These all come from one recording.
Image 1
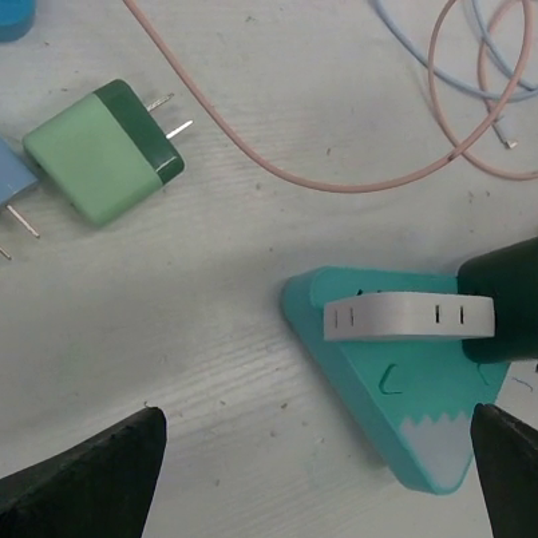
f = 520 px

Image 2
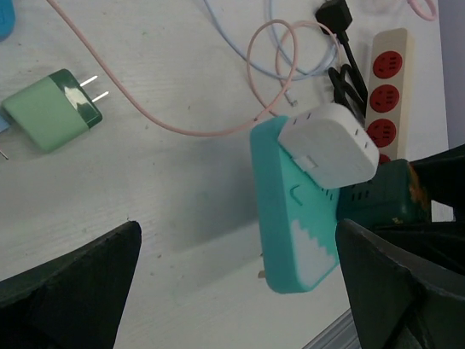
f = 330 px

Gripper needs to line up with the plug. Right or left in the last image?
Left

